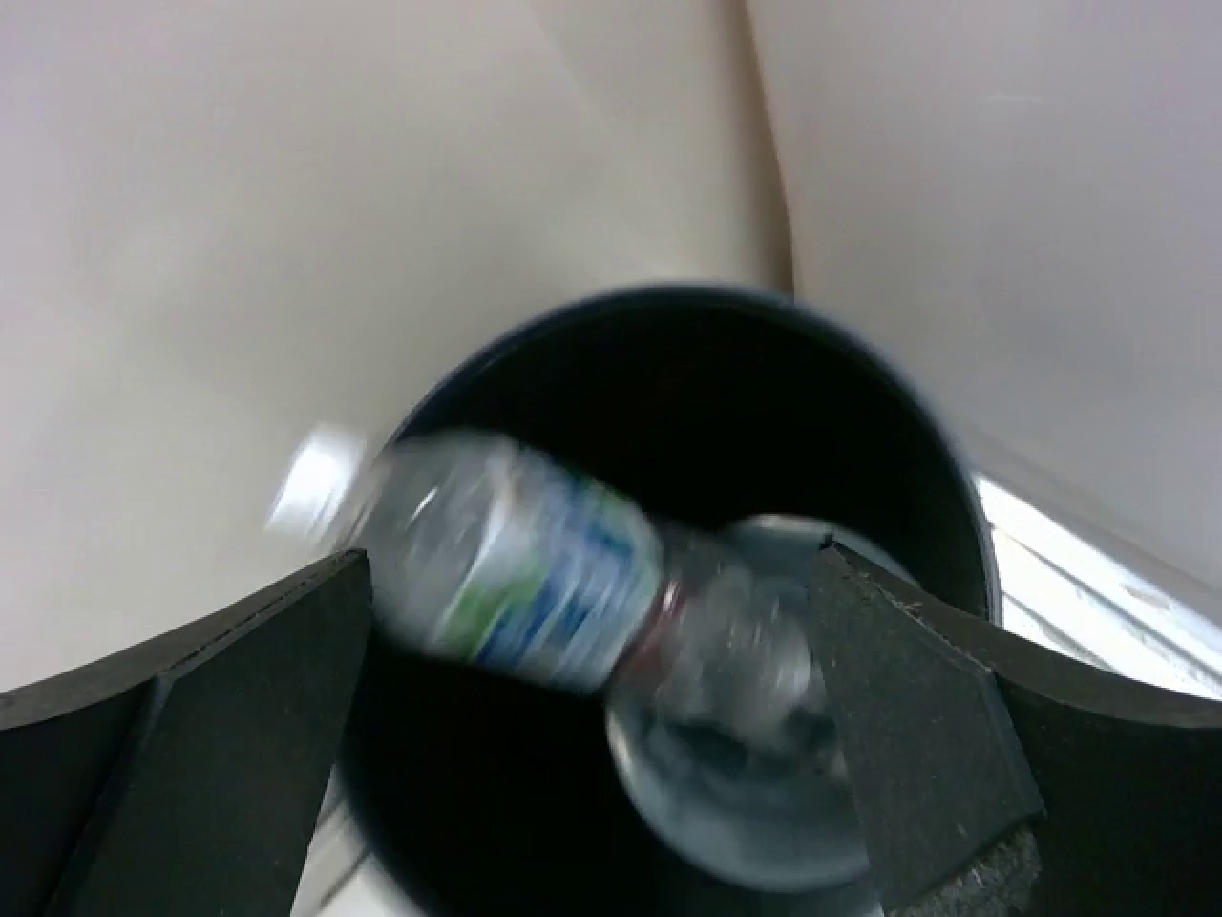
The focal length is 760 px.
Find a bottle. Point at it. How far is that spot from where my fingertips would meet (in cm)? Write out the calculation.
Where the fingertips would meet: at (588, 561), depth ≈ 14.9 cm
Bottle: at (520, 568), depth ≈ 25.5 cm
Forward = object depth - fingertip depth = 25.5 - 14.9 = 10.6 cm
Right of the fingertips ≈ -2.7 cm
Down from the fingertips ≈ 1.6 cm
Straight-line distance = sqrt(forward^2 + right^2 + down^2) = sqrt(10.6^2 + (-2.7)^2 + 1.6^2) = 11.1 cm
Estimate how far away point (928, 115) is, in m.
0.304
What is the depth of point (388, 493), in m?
0.264
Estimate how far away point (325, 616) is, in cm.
12.6
